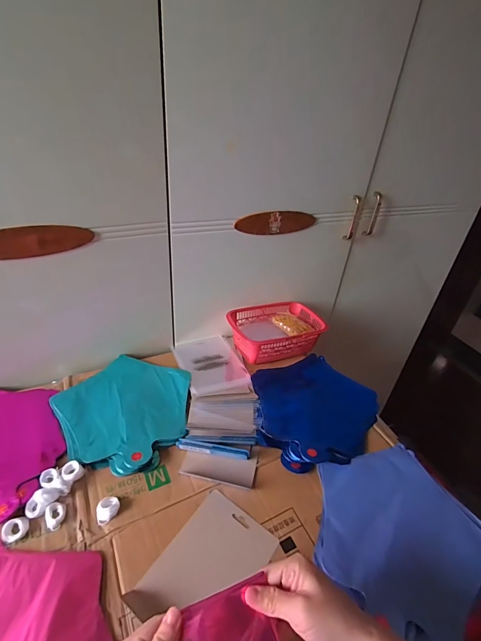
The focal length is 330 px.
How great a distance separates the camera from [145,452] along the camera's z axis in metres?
0.521

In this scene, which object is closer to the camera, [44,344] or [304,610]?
[304,610]

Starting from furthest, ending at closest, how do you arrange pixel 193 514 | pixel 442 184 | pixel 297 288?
pixel 442 184
pixel 297 288
pixel 193 514

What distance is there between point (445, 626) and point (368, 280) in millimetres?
1153

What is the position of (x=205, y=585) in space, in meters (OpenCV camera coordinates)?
(-0.043, 0.324, 0.405)

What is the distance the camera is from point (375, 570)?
0.429 meters

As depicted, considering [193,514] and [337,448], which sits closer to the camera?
[193,514]

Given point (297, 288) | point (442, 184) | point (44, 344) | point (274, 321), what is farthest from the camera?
point (442, 184)

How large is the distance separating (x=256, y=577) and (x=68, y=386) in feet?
1.631

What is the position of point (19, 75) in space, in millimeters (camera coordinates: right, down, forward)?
(-384, -427, 576)

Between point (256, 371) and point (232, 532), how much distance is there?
0.323 metres

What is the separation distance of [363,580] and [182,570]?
229 millimetres

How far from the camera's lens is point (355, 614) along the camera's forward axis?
0.300m

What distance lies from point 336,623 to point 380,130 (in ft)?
2.701

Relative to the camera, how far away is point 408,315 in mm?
1305

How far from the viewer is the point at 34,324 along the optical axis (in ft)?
2.063

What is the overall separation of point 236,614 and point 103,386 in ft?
1.493

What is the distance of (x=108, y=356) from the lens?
715 millimetres

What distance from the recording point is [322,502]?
19.59 inches

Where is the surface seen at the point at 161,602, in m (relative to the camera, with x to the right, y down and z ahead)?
(-0.092, 0.329, 0.386)

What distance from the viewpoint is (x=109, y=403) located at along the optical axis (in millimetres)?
610

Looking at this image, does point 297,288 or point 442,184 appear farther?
point 442,184

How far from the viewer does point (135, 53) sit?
23.88 inches
